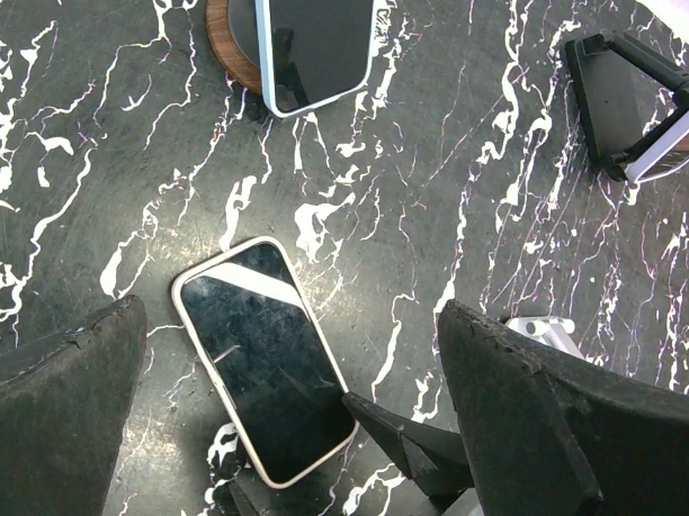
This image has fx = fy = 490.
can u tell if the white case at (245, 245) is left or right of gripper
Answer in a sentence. Aligning the TCP with the white case at (245, 245) requires a shift to the left.
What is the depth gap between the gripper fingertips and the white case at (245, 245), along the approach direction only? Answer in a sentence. The approach-axis offset between the TCP and the white case at (245, 245) is 11.7 cm.
